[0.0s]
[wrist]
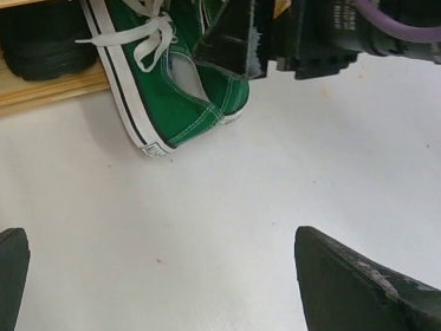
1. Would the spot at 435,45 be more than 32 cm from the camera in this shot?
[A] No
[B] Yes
A
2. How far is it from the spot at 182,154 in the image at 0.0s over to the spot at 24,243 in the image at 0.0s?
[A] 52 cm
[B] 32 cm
B
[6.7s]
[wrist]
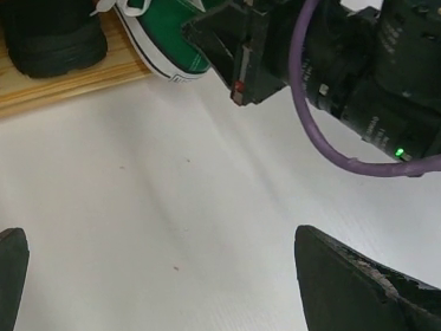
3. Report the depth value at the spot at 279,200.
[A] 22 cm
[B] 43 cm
B
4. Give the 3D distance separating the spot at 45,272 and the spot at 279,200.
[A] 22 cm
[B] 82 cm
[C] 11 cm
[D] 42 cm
A
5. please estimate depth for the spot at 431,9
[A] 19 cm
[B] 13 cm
A
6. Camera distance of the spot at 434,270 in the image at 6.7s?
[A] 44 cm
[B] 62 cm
A
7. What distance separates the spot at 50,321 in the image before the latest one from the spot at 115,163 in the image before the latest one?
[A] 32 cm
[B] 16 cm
B
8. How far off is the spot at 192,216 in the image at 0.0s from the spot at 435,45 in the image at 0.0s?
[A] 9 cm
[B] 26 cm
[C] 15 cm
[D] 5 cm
B
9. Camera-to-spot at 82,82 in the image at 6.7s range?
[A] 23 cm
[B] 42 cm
B
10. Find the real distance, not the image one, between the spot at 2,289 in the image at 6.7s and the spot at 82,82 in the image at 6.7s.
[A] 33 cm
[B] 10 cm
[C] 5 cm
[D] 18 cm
A
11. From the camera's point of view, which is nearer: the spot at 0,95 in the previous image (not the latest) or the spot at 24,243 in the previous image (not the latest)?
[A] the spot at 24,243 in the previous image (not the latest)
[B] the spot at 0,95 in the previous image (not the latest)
A
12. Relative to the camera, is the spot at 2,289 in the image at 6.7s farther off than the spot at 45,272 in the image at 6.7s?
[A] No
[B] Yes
A
